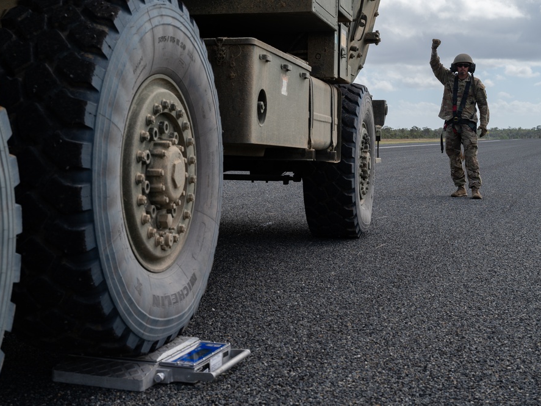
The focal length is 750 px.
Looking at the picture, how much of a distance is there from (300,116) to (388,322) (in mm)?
1441

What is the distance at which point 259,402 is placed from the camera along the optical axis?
8.02ft

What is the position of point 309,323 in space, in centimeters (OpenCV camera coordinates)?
(18, 55, 342)

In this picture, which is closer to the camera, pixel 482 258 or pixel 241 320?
pixel 241 320

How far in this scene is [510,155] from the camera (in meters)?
27.5

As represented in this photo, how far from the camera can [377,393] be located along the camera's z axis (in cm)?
255

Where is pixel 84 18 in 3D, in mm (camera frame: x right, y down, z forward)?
(-570, -566, 2292)

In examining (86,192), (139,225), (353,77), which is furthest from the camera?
(353,77)

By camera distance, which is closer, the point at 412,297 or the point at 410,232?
the point at 412,297

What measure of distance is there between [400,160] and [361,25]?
15.2m

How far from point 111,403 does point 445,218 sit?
571 centimetres

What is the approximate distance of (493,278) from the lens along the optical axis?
4.53 metres

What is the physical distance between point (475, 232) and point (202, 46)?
4122 millimetres

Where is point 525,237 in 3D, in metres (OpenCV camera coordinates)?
(2.16, 0.29, 6.27)

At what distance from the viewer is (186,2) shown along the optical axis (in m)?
4.05

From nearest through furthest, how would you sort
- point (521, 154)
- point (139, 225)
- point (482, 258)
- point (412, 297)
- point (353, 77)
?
point (139, 225) < point (412, 297) < point (482, 258) < point (353, 77) < point (521, 154)

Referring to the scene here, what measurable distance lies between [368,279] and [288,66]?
136cm

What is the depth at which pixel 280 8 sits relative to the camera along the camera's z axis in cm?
424

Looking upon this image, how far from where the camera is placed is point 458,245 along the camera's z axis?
576cm

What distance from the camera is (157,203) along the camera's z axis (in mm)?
2676

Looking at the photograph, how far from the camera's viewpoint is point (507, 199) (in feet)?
32.3

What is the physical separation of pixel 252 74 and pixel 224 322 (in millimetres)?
1157

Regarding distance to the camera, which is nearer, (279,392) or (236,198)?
(279,392)
